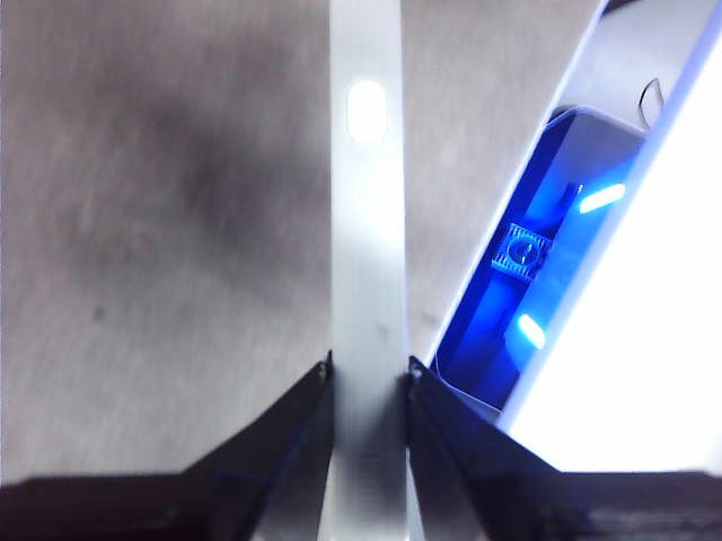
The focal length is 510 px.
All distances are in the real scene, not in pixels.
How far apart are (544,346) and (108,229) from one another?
0.214m

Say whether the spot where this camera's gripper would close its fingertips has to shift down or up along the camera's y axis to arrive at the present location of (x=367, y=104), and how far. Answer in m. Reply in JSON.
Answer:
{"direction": "up", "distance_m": 0.066}

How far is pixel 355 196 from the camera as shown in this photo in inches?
4.67

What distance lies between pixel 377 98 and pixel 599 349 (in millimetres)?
172

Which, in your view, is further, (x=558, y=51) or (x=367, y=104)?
(x=558, y=51)

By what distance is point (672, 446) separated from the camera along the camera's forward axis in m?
0.240

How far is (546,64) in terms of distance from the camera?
0.228m

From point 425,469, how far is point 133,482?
6.2 centimetres

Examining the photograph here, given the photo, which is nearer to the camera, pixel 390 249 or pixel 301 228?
pixel 390 249

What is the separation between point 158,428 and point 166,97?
158mm

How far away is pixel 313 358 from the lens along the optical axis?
0.244 metres

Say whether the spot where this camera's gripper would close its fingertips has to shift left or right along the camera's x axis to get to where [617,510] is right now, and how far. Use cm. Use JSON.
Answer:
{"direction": "right", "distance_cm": 2.5}

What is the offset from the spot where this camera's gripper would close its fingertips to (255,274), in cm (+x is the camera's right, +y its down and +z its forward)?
(-5.4, -2.5, 10.9)

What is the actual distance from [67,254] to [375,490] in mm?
204

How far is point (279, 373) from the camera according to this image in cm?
24.5

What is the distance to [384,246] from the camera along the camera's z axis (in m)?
0.118

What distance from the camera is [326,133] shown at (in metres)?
0.235

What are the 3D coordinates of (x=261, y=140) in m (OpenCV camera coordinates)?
(-0.050, -0.061, 0.237)

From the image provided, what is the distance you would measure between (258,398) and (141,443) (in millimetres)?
62

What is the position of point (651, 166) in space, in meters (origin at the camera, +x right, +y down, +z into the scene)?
(0.125, -0.047, 0.228)

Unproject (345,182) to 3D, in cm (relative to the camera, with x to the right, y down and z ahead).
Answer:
(-0.6, -2.1, 11.9)

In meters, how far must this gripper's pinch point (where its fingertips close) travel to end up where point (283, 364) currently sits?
0.121

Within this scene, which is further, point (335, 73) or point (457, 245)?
point (457, 245)

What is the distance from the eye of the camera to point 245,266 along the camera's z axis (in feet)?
0.794

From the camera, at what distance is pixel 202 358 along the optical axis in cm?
24.6
